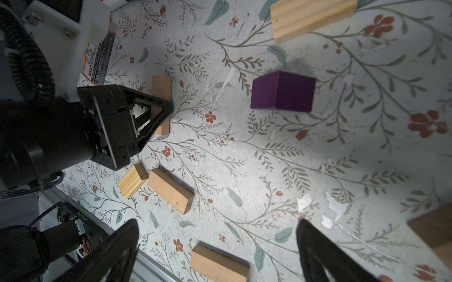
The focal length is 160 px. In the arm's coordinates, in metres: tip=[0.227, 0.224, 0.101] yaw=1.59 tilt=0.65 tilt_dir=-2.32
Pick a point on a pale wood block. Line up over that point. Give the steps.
Pale wood block: at (170, 190)
Spot straight below the gripper: (256, 183)
Error right in the image ≈ -0.116 m
Error up in the image ≈ -0.022 m
Image right, in the arm's axes = (cos(yaw), sin(yaw)) = (cos(1.59), sin(1.59)) = (-0.019, 1.000)
Image up, in the arm's axes = (-sin(yaw), cos(yaw)) = (-1.000, -0.019)
Move = error right × image right + error up × image up = -0.116 × (-0.019, 1.000) + (-0.022) × (-1.000, -0.019) = (0.024, -0.116) m
Target = tip + move = (0.227, 0.224) + (0.024, -0.116) = (0.251, 0.108) m
Length of the move = √(0.024² + (-0.116)²) = 0.118 m
Lined up to begin with (within 0.02 m)? 0.118 ≥ 0.02, so no
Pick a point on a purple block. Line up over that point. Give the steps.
Purple block: at (283, 91)
Spot straight below the gripper: (256, 183)
Error right in the image ≈ 0.030 m
Error up in the image ≈ 0.085 m
Image right, in the arm's axes = (cos(yaw), sin(yaw)) = (cos(1.59), sin(1.59)) = (-0.019, 1.000)
Image up, in the arm's axes = (-sin(yaw), cos(yaw)) = (-1.000, -0.019)
Move = error right × image right + error up × image up = 0.030 × (-0.019, 1.000) + 0.085 × (-1.000, -0.019) = (-0.086, 0.028) m
Target = tip + move = (0.227, 0.224) + (-0.086, 0.028) = (0.141, 0.252) m
Length of the move = √((-0.086)² + 0.028²) = 0.090 m
Lined up to begin with (within 0.02 m)? 0.090 ≥ 0.02, so no
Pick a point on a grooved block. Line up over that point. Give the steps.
Grooved block: at (134, 179)
Spot straight below the gripper: (256, 183)
Error right in the image ≈ -0.194 m
Error up in the image ≈ -0.017 m (as if seen from straight overhead; perspective puts the point's pixel above the landing spot)
Image right, in the arm's axes = (cos(yaw), sin(yaw)) = (cos(1.59), sin(1.59)) = (-0.019, 1.000)
Image up, in the arm's axes = (-sin(yaw), cos(yaw)) = (-1.000, -0.019)
Move = error right × image right + error up × image up = -0.194 × (-0.019, 1.000) + (-0.017) × (-1.000, -0.019) = (0.021, -0.194) m
Target = tip + move = (0.227, 0.224) + (0.021, -0.194) = (0.248, 0.030) m
Length of the move = √(0.021² + (-0.194)²) = 0.195 m
Lined up to begin with (within 0.02 m)? 0.195 ≥ 0.02, so no
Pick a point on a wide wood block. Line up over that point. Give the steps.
Wide wood block: at (160, 86)
Spot straight below the gripper: (256, 183)
Error right in the image ≈ -0.124 m
Error up in the image ≈ 0.111 m
Image right, in the arm's axes = (cos(yaw), sin(yaw)) = (cos(1.59), sin(1.59)) = (-0.019, 1.000)
Image up, in the arm's axes = (-sin(yaw), cos(yaw)) = (-1.000, -0.019)
Move = error right × image right + error up × image up = -0.124 × (-0.019, 1.000) + 0.111 × (-1.000, -0.019) = (-0.109, -0.126) m
Target = tip + move = (0.227, 0.224) + (-0.109, -0.126) = (0.118, 0.098) m
Length of the move = √((-0.109)² + (-0.126)²) = 0.167 m
Lined up to begin with (within 0.02 m)? 0.167 ≥ 0.02, so no
